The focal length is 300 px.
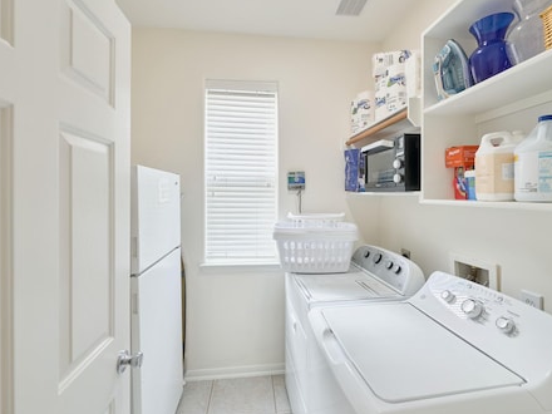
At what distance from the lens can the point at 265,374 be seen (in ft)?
7.92

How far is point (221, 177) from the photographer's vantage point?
2392 millimetres

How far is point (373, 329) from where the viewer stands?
3.70ft

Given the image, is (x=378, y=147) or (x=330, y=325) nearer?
(x=330, y=325)

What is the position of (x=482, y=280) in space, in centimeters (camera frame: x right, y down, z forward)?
(100, 35, 143)

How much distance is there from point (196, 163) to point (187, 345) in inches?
55.4

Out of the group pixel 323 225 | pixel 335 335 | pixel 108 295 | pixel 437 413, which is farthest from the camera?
pixel 323 225

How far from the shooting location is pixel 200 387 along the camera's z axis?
2.29 m

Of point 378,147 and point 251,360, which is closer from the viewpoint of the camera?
point 378,147

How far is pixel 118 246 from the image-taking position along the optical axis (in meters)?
0.97

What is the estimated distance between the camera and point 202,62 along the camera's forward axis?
2.31 meters

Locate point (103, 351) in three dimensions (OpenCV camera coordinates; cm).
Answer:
(-49, 41, 88)

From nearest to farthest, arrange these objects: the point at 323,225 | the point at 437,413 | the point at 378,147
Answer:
the point at 437,413, the point at 378,147, the point at 323,225

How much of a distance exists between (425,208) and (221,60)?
1.86 m

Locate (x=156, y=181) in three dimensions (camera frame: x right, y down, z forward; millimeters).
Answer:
(-628, -139, 1586)

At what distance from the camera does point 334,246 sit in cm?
194

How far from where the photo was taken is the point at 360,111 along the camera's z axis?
205 cm

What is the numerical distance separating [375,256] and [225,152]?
4.54ft

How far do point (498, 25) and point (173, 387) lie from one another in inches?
95.2

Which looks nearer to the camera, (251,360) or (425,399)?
(425,399)

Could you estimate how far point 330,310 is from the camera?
131 centimetres

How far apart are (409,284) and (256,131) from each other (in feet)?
5.18

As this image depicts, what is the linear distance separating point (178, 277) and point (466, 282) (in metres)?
1.66
